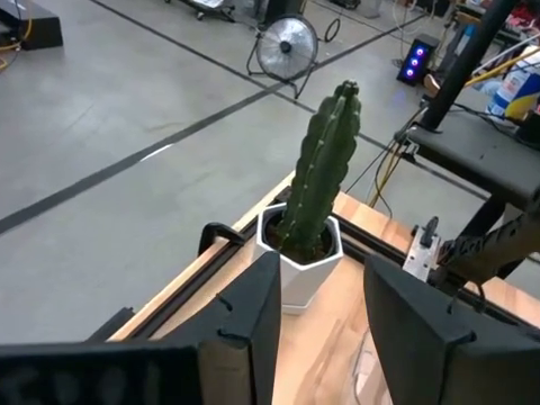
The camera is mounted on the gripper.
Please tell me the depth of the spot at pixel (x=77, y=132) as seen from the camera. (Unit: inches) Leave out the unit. 86.4
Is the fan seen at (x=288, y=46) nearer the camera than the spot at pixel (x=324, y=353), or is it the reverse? spot at pixel (x=324, y=353)
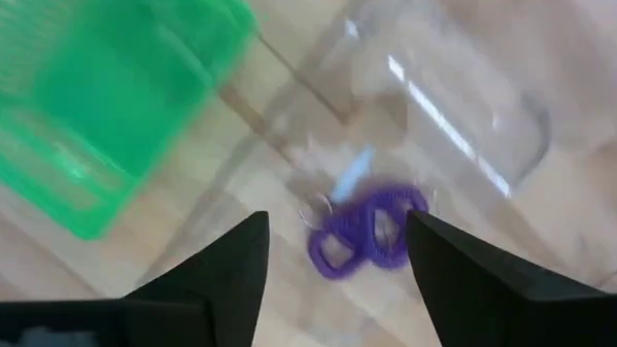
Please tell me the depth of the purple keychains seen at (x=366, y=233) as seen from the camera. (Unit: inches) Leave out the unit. 9.3
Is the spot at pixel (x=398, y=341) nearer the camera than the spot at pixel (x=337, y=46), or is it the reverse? spot at pixel (x=337, y=46)
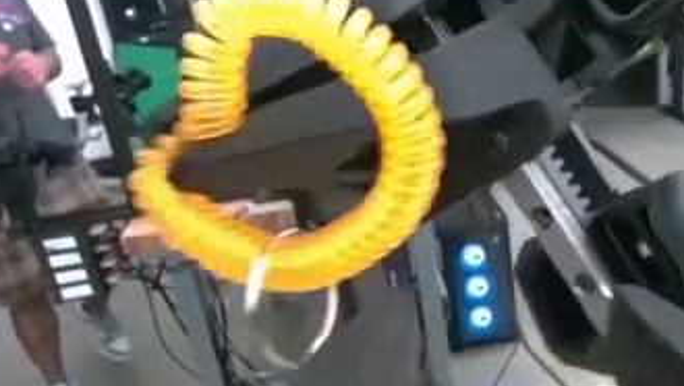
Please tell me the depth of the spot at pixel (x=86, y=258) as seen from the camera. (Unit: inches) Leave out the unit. 68.1
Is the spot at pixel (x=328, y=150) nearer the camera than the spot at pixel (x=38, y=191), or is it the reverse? spot at pixel (x=328, y=150)
